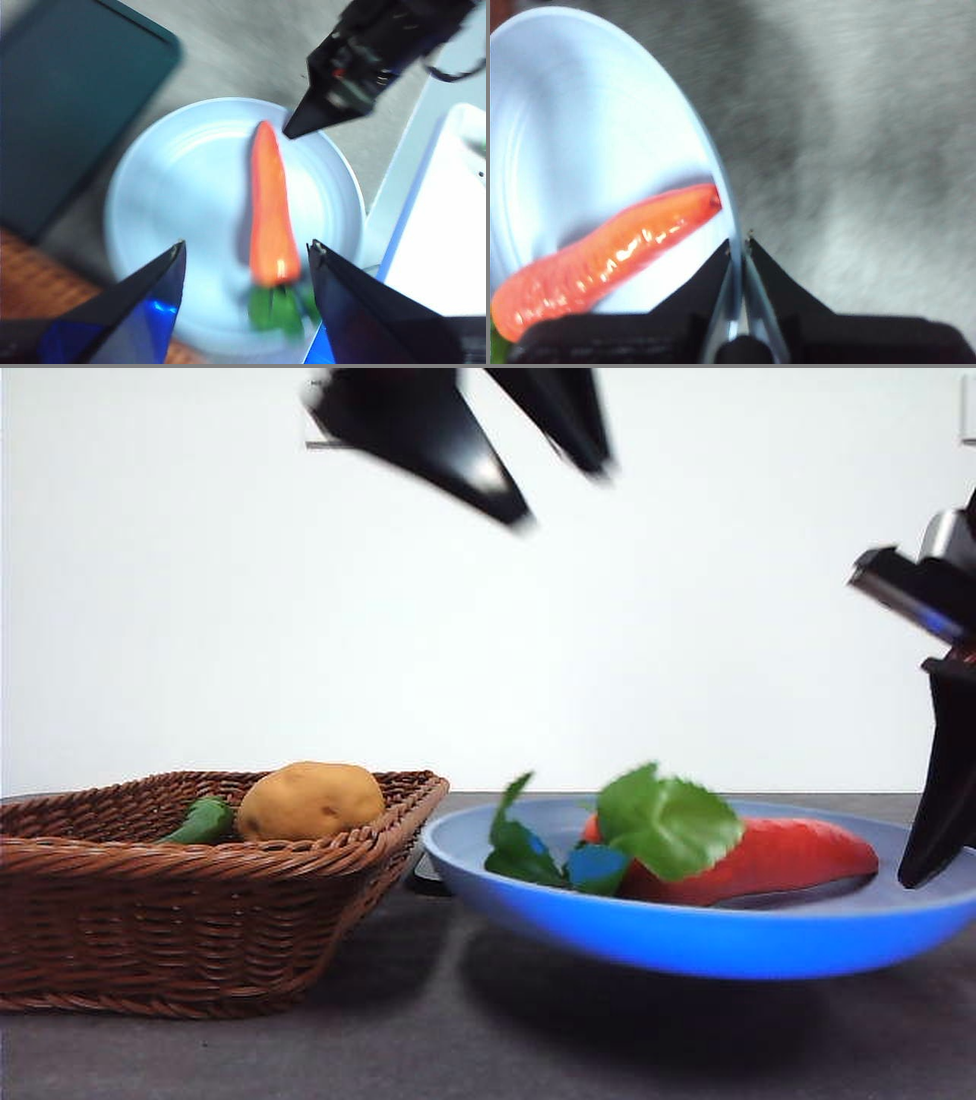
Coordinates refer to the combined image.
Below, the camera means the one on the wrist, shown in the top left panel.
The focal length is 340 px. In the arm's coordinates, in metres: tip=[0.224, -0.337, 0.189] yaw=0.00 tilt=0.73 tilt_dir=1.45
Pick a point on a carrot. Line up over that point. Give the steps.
Carrot: pixel (271, 211)
Spot straight below the gripper: (227, 287)
Offset right in the picture ≈ 0.036 m
Offset up in the picture ≈ 0.060 m
Picture right, in the arm's axes = (cos(yaw), sin(yaw)) = (cos(0.00), sin(0.00)) = (1.000, 0.000)
Picture up, in the arm's axes = (-sin(yaw), cos(yaw)) = (0.000, 1.000)
Move = offset right · picture right + offset up · picture up = 0.036 · (1.000, 0.000) + 0.060 · (0.000, 1.000) = (0.036, 0.060) m
Goal = tip + move = (0.224, -0.337) + (0.036, 0.060) = (0.260, -0.277) m
Distance to move = √(0.036² + 0.060²) = 0.070 m
Lined up before the move (within 0.02 m)? 0.070 ≥ 0.02, so no
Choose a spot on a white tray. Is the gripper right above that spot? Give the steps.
White tray: pixel (456, 228)
Spot straight below the gripper: (227, 287)
Offset right in the picture ≈ 0.230 m
Offset up in the picture ≈ 0.060 m
Picture right, in the arm's axes = (cos(yaw), sin(yaw)) = (cos(0.00), sin(0.00)) = (1.000, 0.000)
Picture up, in the arm's axes = (-sin(yaw), cos(yaw)) = (0.000, 1.000)
Move = offset right · picture right + offset up · picture up = 0.230 · (1.000, 0.000) + 0.060 · (0.000, 1.000) = (0.230, 0.060) m
Goal = tip + move = (0.224, -0.337) + (0.230, 0.060) = (0.454, -0.277) m
Distance to move = √(0.230² + 0.060²) = 0.238 m
Lined up (within 0.02 m)? 0.238 ≥ 0.02, so no
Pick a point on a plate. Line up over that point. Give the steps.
Plate: pixel (174, 189)
Spot straight below the gripper: (227, 287)
Offset right in the picture ≈ -0.049 m
Offset up in the picture ≈ 0.085 m
Picture right, in the arm's axes = (cos(yaw), sin(yaw)) = (cos(0.00), sin(0.00)) = (1.000, 0.000)
Picture up, in the arm's axes = (-sin(yaw), cos(yaw)) = (0.000, 1.000)
Move = offset right · picture right + offset up · picture up = -0.049 · (1.000, 0.000) + 0.085 · (0.000, 1.000) = (-0.049, 0.085) m
Goal = tip + move = (0.224, -0.337) + (-0.049, 0.085) = (0.175, -0.252) m
Distance to move = √((-0.049)² + 0.085²) = 0.098 m
Lined up before the move (within 0.02 m)? 0.098 ≥ 0.02, so no
